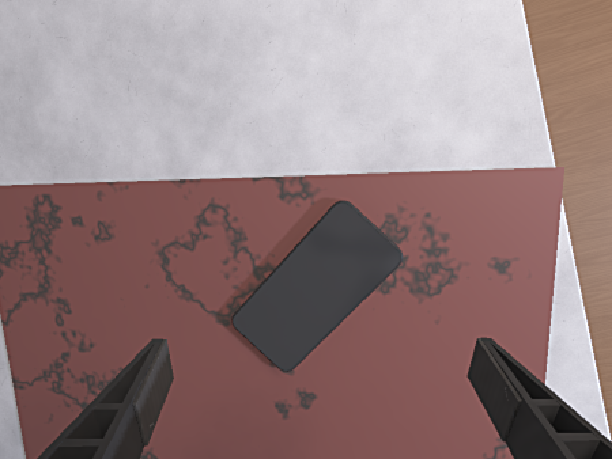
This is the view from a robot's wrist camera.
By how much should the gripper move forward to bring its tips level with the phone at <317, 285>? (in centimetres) 15.5 centimetres
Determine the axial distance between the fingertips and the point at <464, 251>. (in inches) 6.0 inches
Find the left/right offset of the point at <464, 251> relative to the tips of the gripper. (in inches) right by 4.6 inches
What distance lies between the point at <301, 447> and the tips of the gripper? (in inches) 9.7 inches
